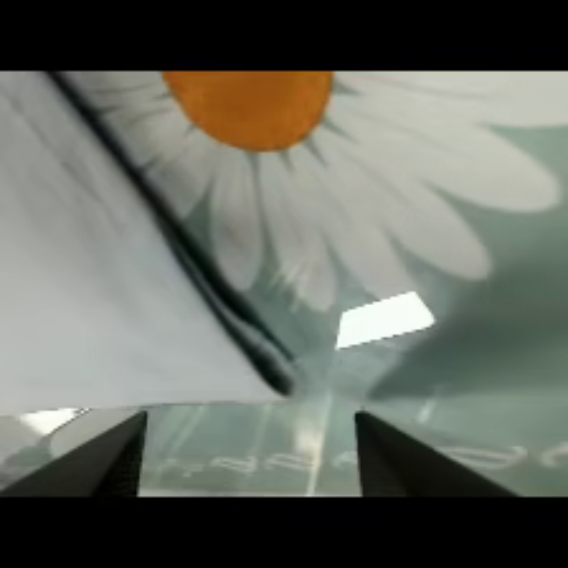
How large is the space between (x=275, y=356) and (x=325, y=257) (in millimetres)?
46

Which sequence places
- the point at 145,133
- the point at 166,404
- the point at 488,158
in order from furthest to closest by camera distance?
the point at 166,404, the point at 145,133, the point at 488,158

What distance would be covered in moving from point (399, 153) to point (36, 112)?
91mm

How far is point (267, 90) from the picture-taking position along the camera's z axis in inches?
4.36

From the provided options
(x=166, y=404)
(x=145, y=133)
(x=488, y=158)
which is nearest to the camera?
(x=488, y=158)

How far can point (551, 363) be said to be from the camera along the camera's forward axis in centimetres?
12.3

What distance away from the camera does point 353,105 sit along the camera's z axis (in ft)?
0.343

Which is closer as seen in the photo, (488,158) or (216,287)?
(488,158)

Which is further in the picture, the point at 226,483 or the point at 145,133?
the point at 226,483

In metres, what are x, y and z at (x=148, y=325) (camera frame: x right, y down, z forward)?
(-0.032, 0.003, 0.190)

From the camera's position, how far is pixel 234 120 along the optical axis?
0.119m

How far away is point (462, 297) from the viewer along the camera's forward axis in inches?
4.81

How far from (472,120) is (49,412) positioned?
0.252 metres

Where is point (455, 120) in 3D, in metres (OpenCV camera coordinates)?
(0.035, -0.033, 0.098)

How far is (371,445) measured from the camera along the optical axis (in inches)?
6.96

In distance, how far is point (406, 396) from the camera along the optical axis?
0.507ft

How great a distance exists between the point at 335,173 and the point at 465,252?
30mm

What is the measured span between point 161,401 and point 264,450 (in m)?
0.044

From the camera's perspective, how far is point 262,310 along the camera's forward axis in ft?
0.517

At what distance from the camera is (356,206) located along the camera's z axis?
0.119 metres

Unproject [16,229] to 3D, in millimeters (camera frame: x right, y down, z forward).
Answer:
(-73, -28, 185)

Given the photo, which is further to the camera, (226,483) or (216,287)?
(226,483)

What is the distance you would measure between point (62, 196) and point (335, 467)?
0.409 feet
